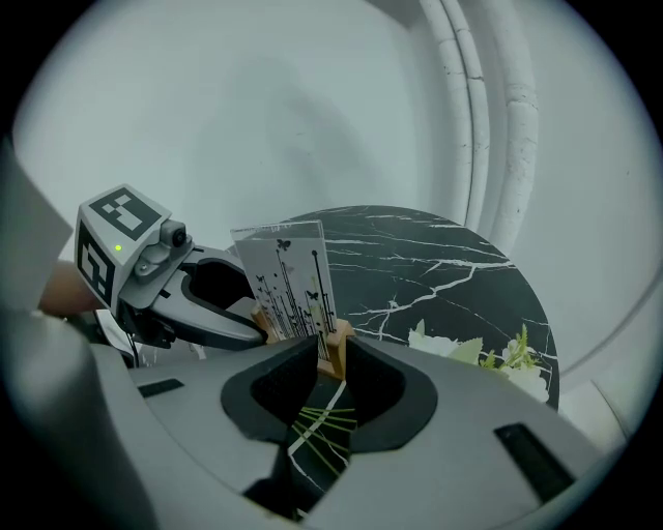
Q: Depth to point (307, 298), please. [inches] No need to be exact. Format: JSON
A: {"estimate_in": 5}
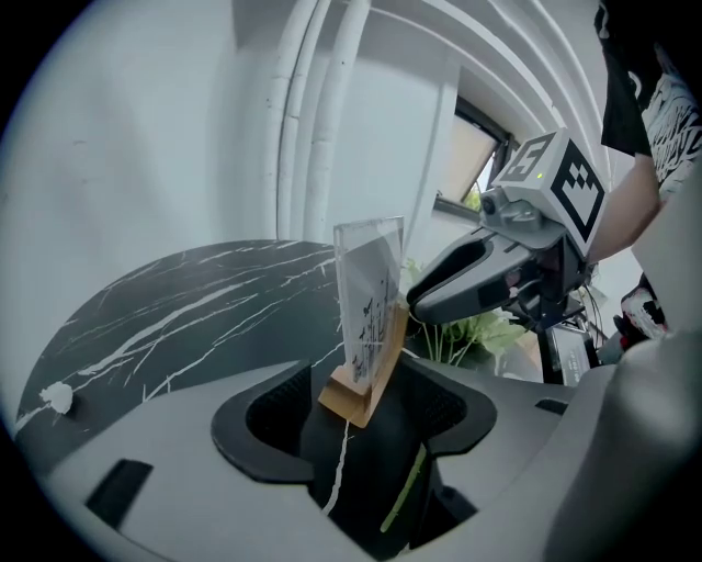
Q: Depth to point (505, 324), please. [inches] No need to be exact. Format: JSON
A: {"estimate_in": 7}
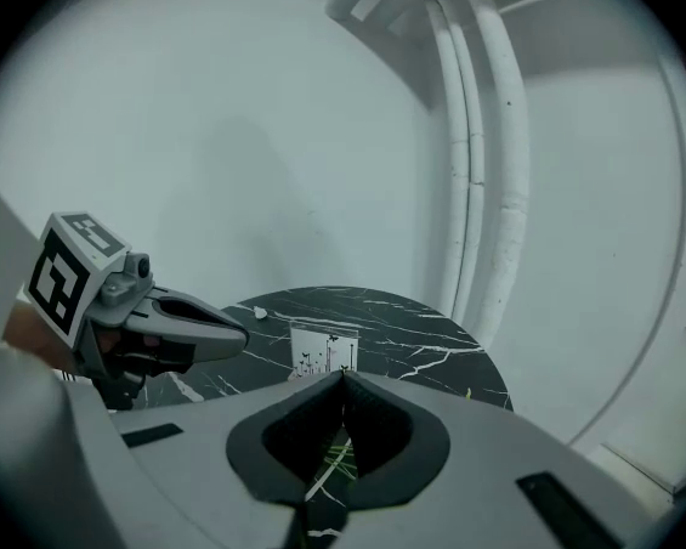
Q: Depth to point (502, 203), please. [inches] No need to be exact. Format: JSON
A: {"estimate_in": 16}
